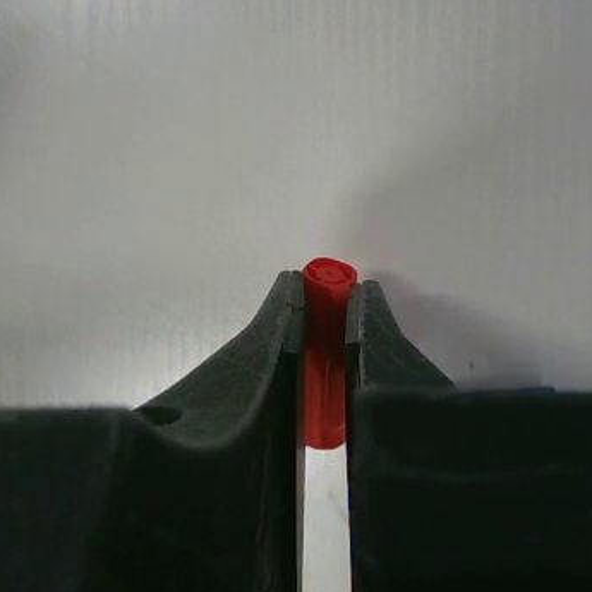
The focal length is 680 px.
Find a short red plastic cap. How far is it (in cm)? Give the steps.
Location: (328, 278)
Opposite edges: (330, 258), (330, 448)
Apparent size = 448 - 258 = 190 px
Real size ≈ 4.4 cm
Distance = focal length * real size / apparent size = 680 * 4.4 / 190 = 15.7 cm
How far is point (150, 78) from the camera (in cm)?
17.1
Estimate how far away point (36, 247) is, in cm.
17.9
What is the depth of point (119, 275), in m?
0.177
